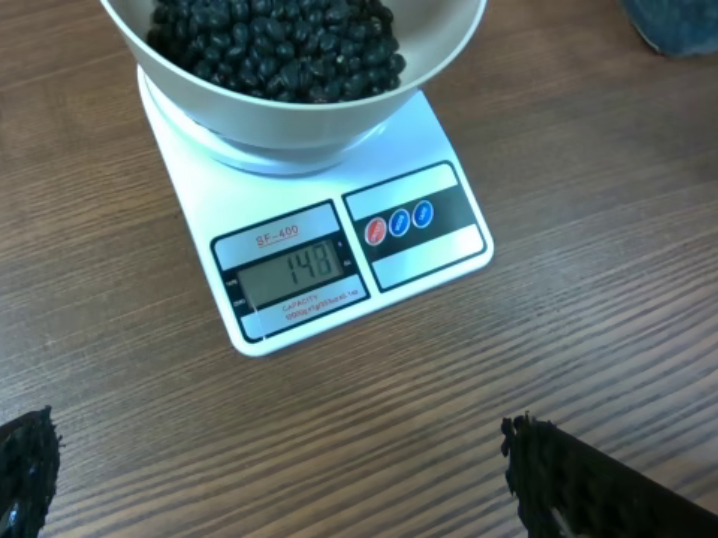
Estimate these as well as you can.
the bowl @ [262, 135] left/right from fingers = left: 0.5 in
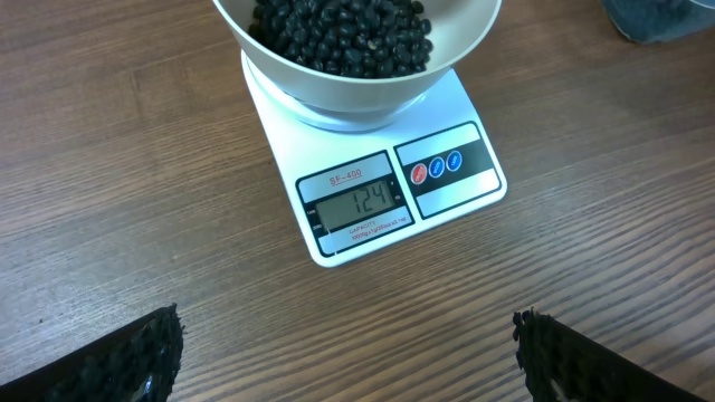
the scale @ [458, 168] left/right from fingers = right: 2.8 in
